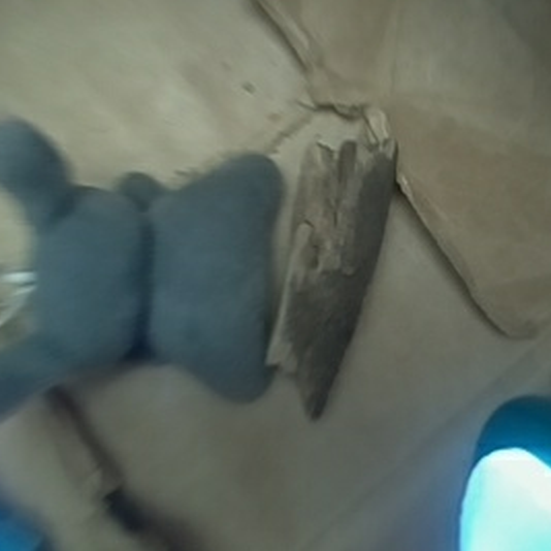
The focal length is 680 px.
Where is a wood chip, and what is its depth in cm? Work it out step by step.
Location: (331, 258)
Opposite edges: (299, 396), (362, 106)
Apparent size = sqrt((362 - 299)^2 + (396 - 106)^2) = 297 px
Real size: about 7.6 cm
Depth = focal length * real size / apparent size = 680 * 7.6 / 297 = 17.4 cm
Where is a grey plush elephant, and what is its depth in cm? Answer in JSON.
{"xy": [126, 281], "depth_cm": 14.4}
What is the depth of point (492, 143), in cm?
17.7
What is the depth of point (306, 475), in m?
0.170
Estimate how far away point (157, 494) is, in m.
0.168
